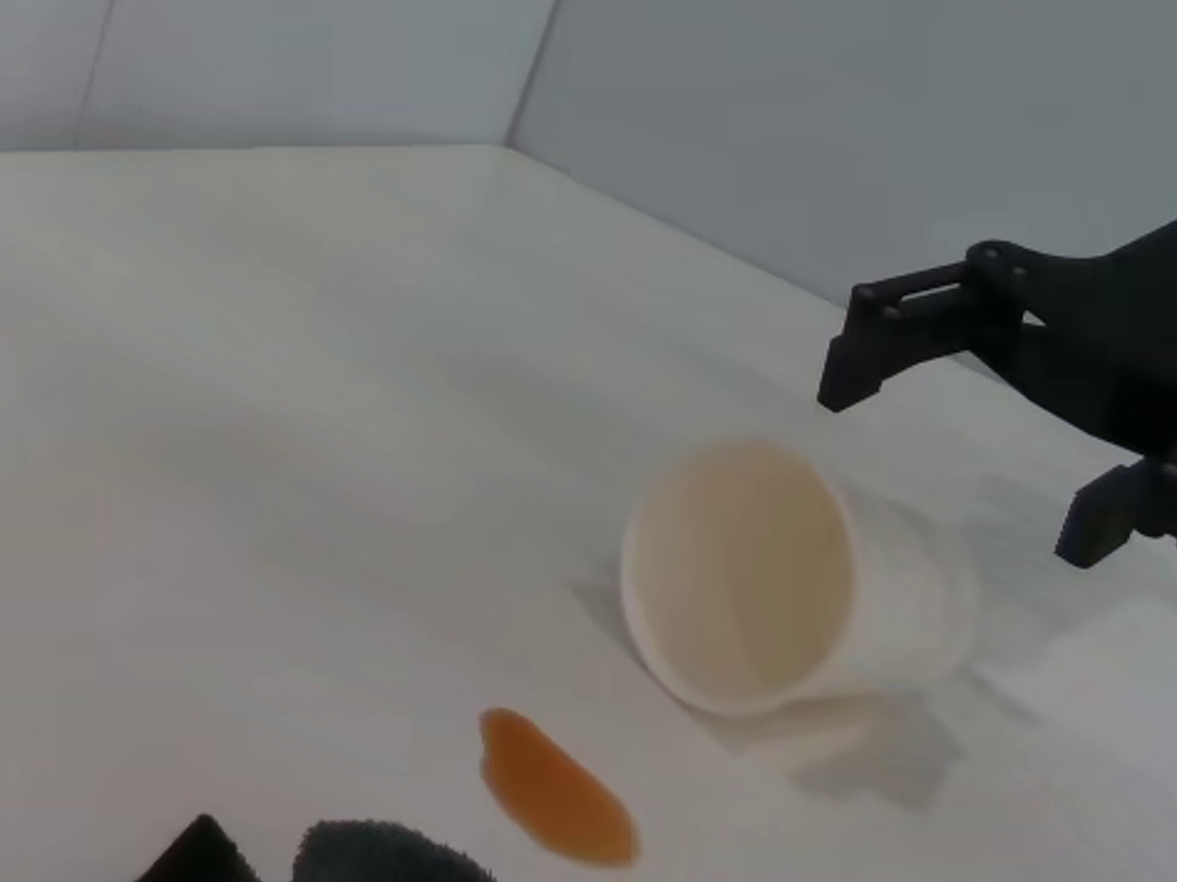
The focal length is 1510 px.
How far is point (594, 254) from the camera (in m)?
0.761
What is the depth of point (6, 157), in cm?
59.1
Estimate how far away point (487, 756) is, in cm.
33.9
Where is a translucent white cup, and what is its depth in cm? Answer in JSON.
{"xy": [778, 585], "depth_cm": 39.0}
